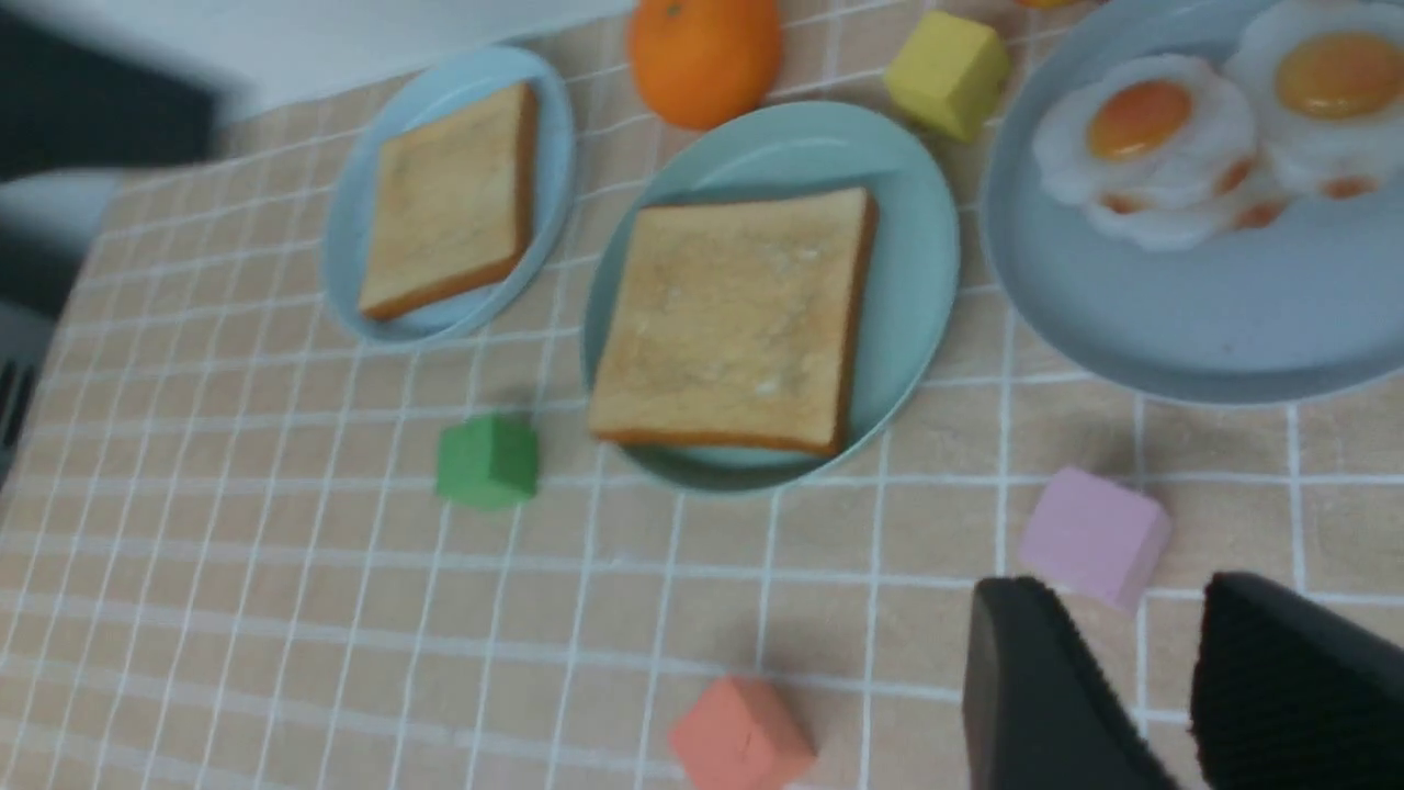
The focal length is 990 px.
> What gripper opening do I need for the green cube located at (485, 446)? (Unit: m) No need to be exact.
about 0.05m
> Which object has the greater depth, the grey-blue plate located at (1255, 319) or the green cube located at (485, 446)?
the green cube
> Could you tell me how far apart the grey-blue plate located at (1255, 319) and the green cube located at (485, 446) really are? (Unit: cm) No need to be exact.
about 33cm
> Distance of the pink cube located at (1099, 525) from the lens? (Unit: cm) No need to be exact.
about 32cm
